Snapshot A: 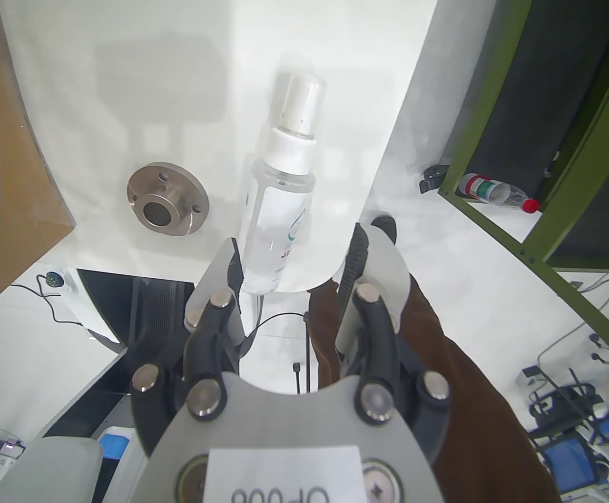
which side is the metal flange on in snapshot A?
left
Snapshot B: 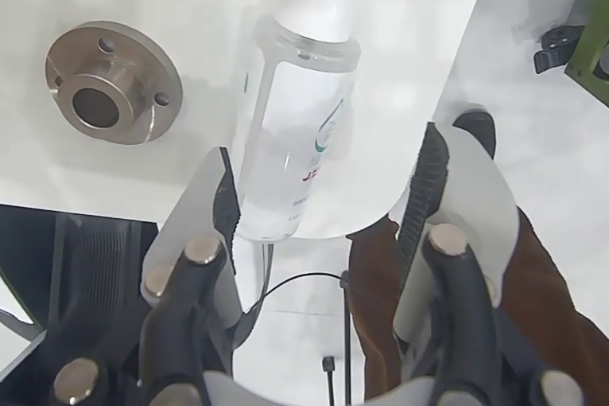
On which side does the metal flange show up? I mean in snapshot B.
left
